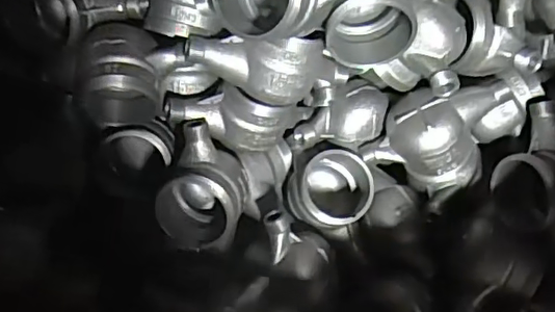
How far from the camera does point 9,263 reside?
1.859 feet

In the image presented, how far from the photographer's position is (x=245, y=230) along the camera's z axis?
2.187 feet

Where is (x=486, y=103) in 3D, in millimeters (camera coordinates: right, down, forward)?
(220, -55, 615)

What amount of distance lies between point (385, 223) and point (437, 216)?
59mm

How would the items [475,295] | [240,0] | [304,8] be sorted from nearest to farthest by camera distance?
[304,8], [240,0], [475,295]

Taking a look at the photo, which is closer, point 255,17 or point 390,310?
point 255,17

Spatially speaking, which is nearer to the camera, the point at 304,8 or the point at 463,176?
the point at 304,8

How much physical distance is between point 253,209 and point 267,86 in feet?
0.537

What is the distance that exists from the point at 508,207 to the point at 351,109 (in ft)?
0.665

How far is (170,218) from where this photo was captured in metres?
0.608

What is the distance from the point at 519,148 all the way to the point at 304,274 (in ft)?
0.940

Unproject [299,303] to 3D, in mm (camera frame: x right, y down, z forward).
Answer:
(23, 149, 592)

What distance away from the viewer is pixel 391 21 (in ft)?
1.846

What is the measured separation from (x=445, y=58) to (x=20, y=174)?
0.442 meters

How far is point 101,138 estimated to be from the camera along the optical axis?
0.629m

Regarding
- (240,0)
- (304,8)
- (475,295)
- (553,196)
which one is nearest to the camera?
(304,8)

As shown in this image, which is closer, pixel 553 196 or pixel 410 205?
pixel 553 196

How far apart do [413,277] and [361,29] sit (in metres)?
0.292

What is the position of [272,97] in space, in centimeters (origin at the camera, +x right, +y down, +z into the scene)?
(-0.5, -5.8, 58.0)

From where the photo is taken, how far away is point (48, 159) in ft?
1.994

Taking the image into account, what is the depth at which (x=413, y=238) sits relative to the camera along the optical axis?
2.224ft

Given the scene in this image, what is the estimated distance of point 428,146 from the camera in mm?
624

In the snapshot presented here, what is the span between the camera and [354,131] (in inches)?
26.04
